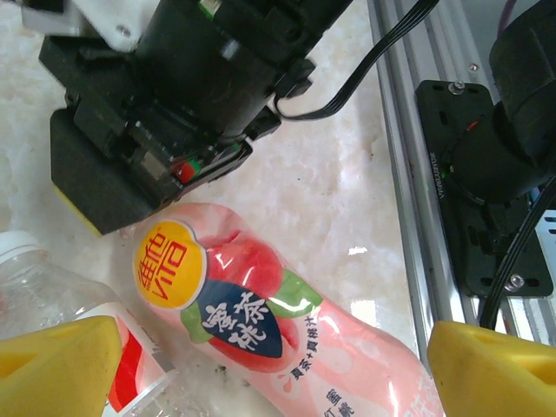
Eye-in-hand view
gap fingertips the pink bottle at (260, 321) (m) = 0.065
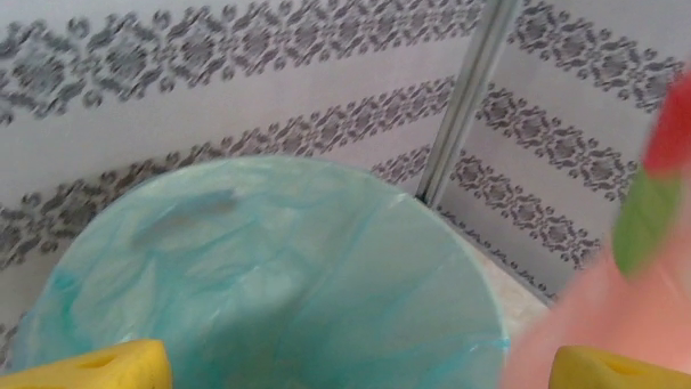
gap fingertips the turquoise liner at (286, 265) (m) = 0.326
